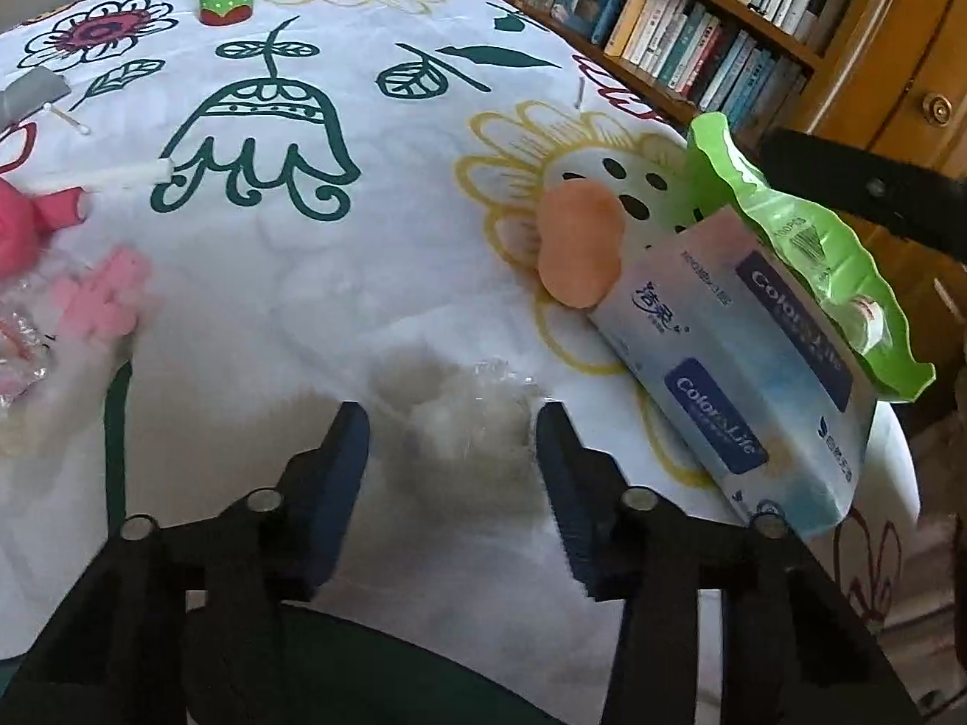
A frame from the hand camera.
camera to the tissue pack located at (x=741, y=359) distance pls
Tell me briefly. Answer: Looks like 4.9 inches.
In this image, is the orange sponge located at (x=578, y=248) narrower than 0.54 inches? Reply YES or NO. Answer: NO
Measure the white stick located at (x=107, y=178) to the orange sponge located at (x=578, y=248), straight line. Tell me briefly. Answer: Straight line: 8.0 inches.
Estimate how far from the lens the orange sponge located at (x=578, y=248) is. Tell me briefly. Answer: Close to 6.5 inches.
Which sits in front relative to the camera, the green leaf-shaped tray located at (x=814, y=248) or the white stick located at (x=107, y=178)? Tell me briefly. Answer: The white stick is nearer the lens.
